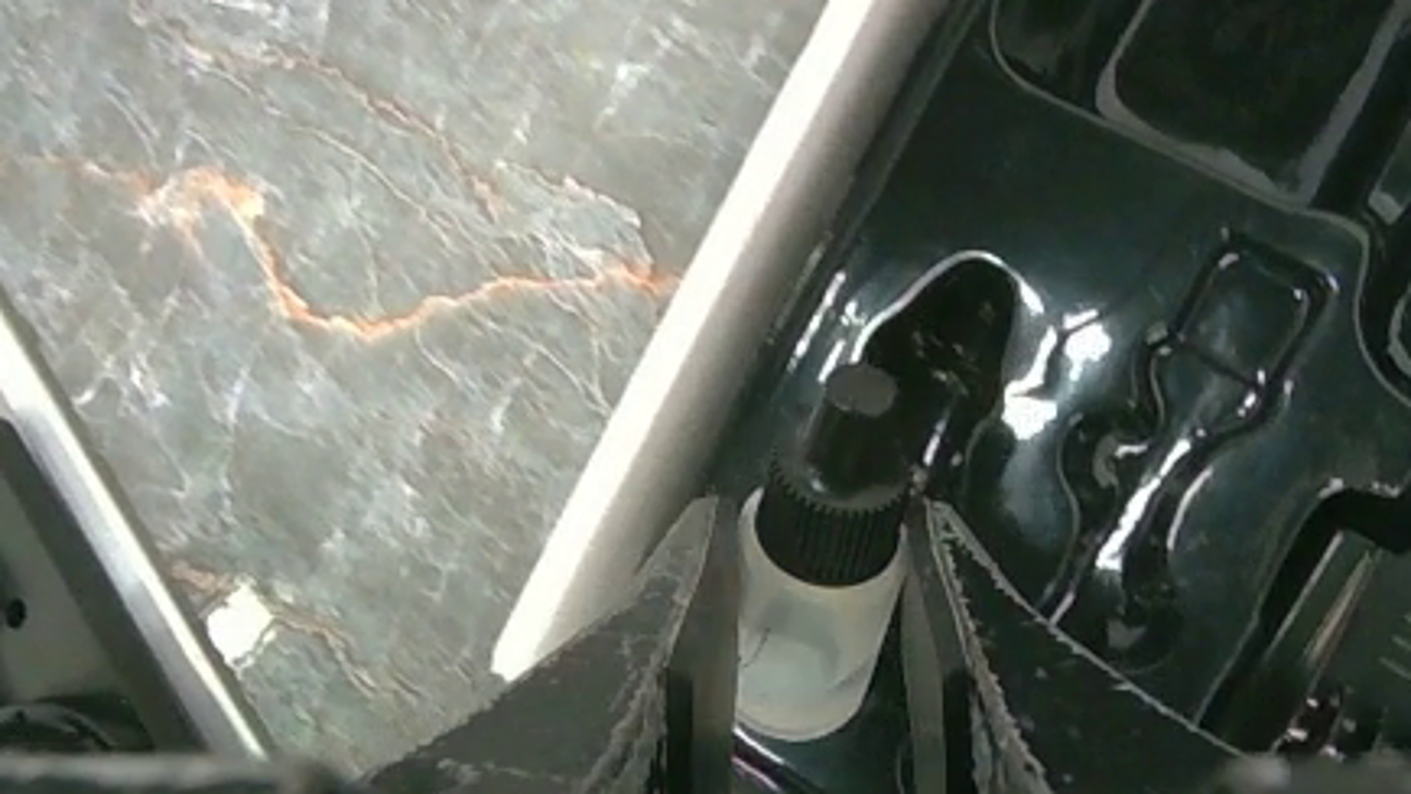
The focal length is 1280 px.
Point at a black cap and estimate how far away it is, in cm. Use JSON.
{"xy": [830, 515], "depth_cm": 13.6}
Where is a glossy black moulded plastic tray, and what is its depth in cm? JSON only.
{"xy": [1357, 248], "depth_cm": 15.2}
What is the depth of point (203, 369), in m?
0.272
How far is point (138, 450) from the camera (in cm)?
27.5
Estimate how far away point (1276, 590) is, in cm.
14.9
